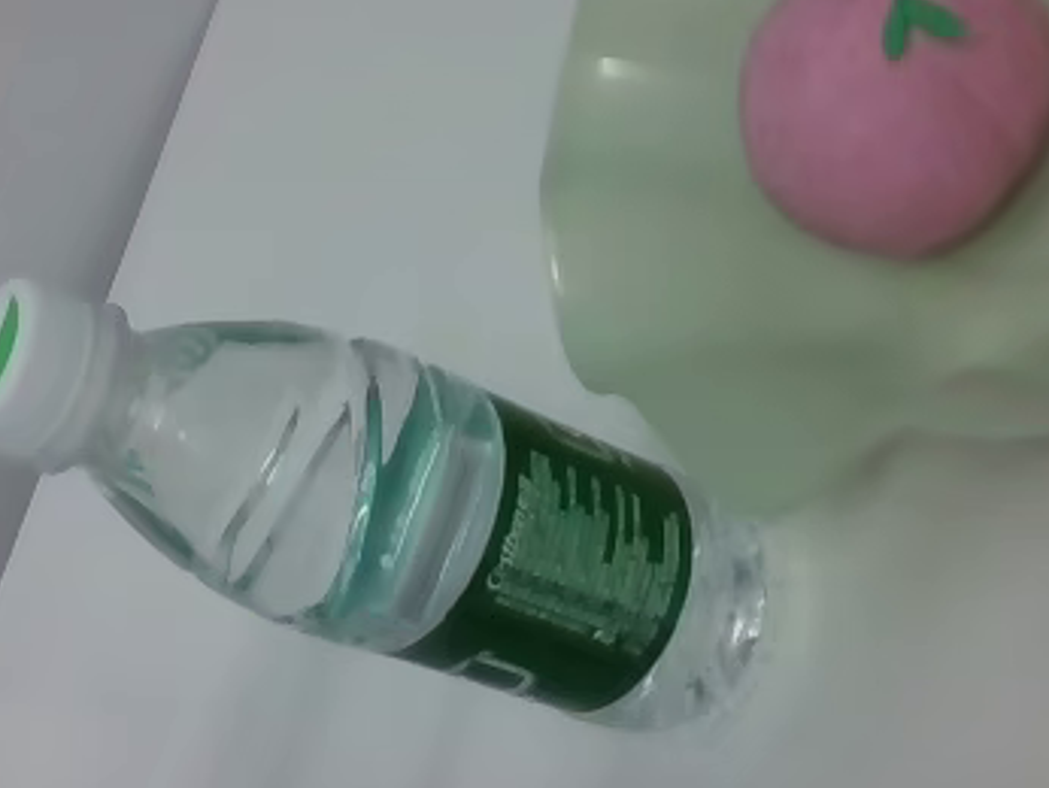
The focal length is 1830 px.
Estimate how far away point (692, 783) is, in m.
0.410
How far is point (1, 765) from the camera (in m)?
0.689
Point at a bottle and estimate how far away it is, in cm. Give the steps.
Position in the image: (377, 504)
Edges: (305, 632), (414, 359)
Size in the image = √((414 − 305)² + (632 − 359)²) = 294 px
Physical size ≈ 5.8 cm
Distance = focal length × physical size ÷ size in the image = 1830 × 5.8 ÷ 294 = 36.1 cm
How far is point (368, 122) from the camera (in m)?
0.643
